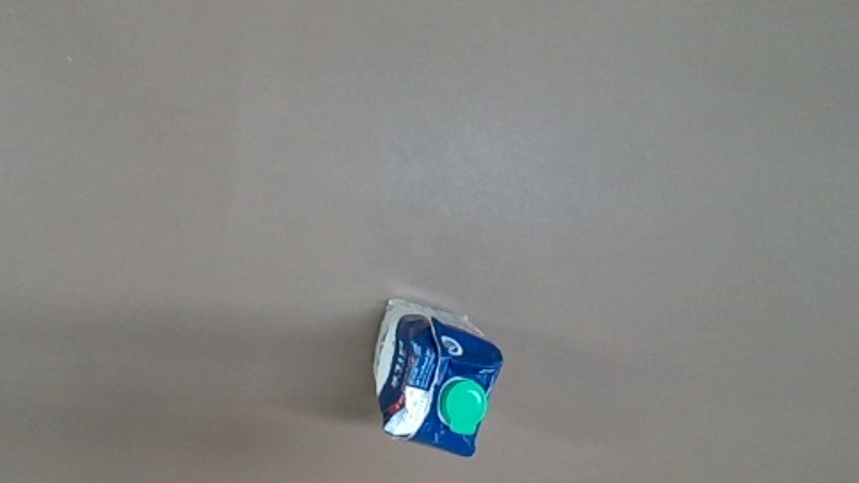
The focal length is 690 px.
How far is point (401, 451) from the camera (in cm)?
65.4
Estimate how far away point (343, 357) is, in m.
0.642
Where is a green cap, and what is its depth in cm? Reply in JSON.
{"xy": [464, 400], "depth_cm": 44.6}
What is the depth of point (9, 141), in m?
0.617
